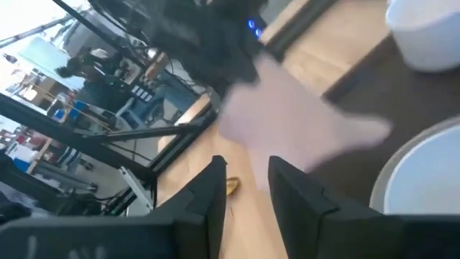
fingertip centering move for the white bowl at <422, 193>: right: 15.8 cm, then down: 6.7 cm
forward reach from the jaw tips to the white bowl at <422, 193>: 7.1 cm
